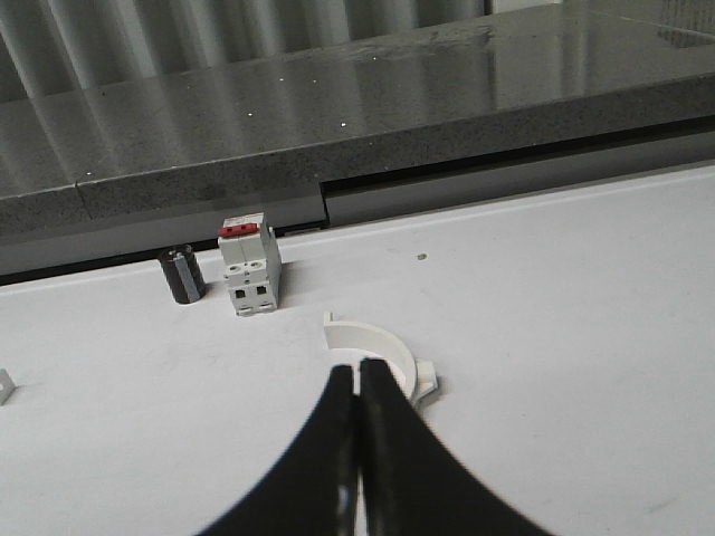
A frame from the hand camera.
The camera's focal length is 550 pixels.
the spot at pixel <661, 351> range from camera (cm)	35
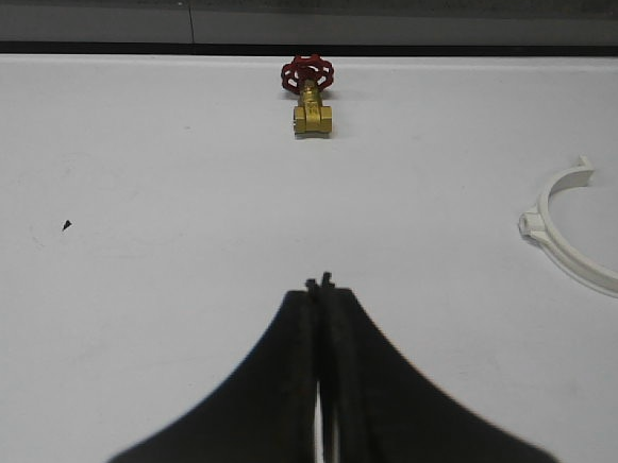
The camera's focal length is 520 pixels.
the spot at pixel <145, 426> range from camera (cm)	32
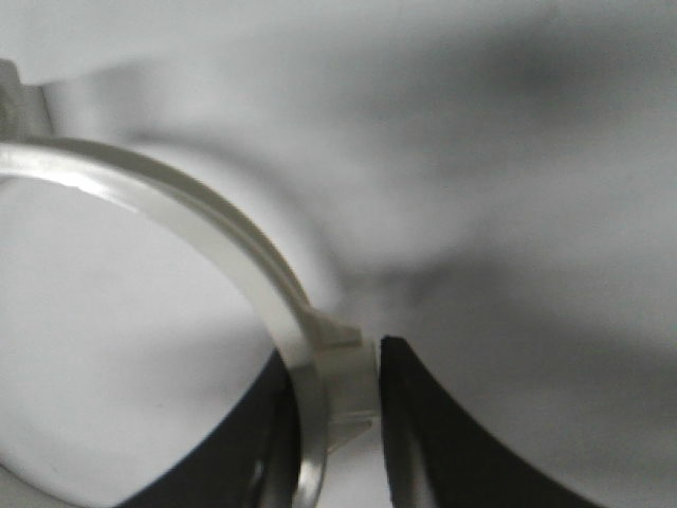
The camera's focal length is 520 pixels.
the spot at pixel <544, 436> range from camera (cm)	15
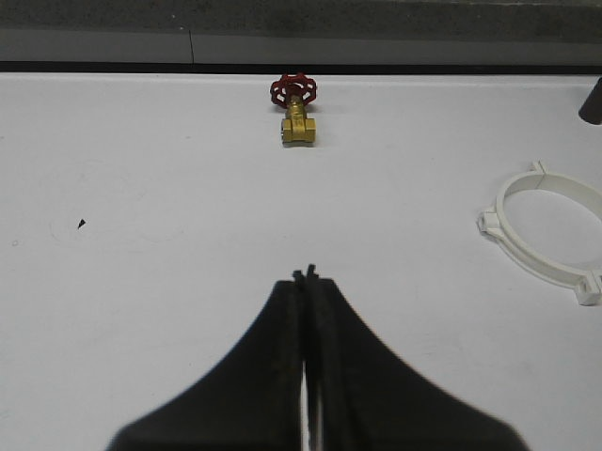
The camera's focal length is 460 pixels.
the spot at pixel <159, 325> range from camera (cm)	35
